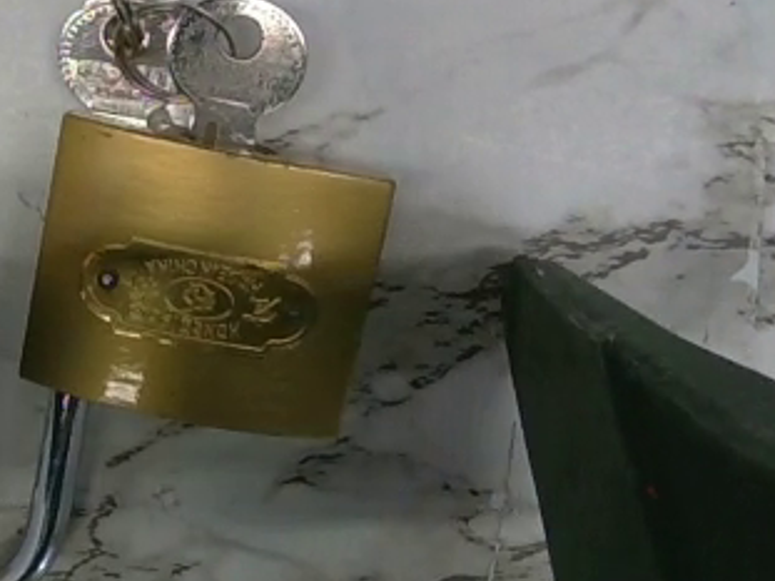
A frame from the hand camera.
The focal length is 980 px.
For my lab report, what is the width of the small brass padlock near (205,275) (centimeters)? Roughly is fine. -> About 5 centimetres
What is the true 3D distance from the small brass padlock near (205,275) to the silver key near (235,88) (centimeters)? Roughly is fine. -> About 3 centimetres
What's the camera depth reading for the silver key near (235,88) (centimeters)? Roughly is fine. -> About 15 centimetres
